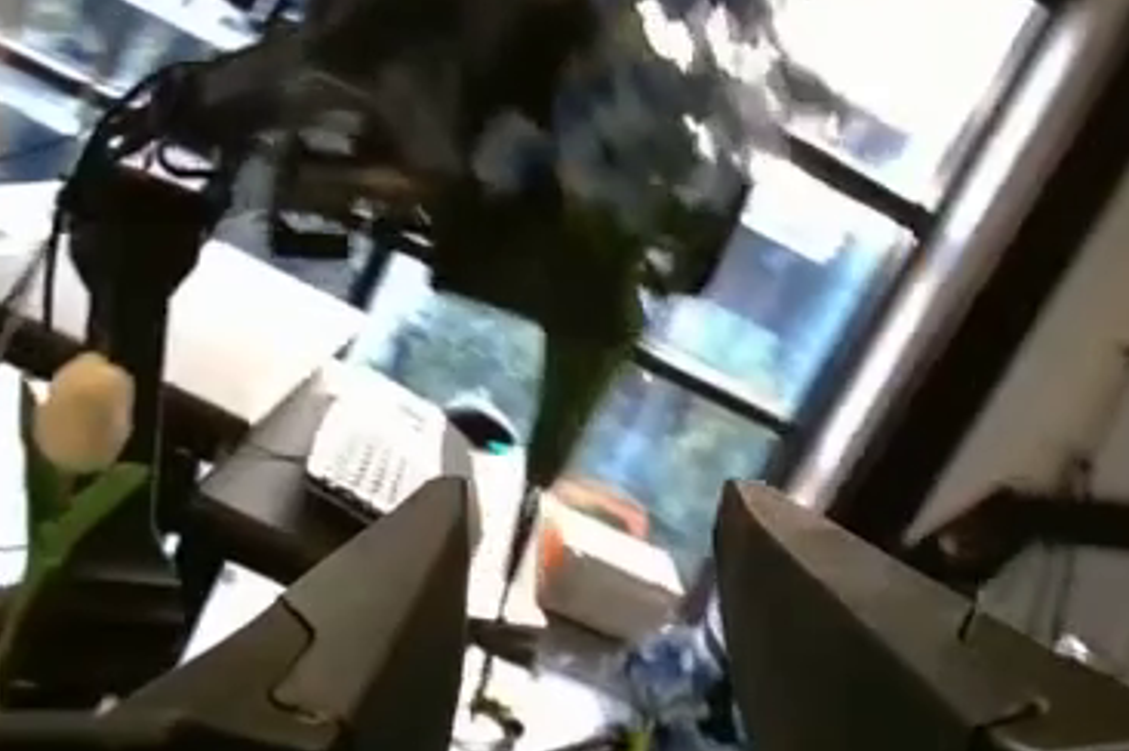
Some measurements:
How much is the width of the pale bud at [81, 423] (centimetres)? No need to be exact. about 3 cm
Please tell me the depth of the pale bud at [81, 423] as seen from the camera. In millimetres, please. about 365 mm
